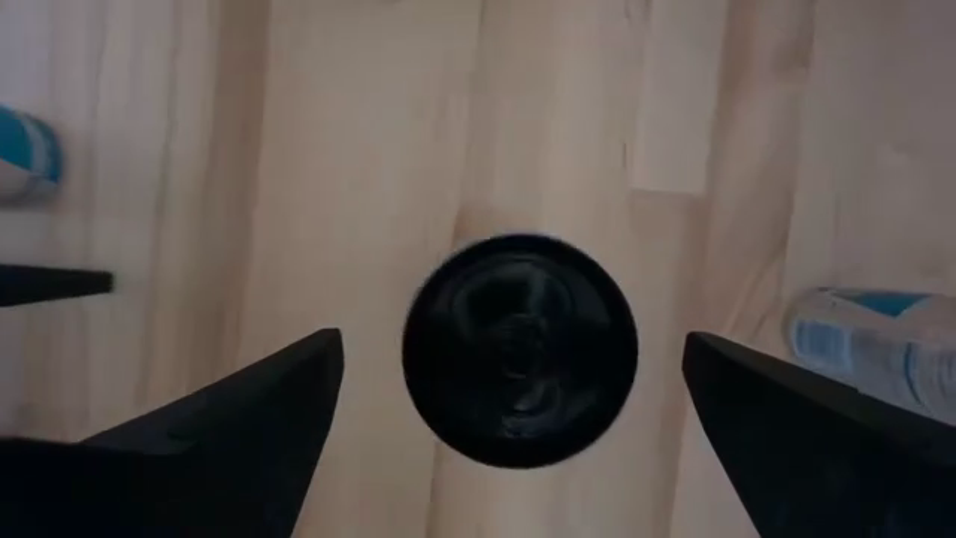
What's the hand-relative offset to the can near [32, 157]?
23.3 centimeters to the left, 2.9 centimeters up and 14.6 centimeters forward in the hand's frame.
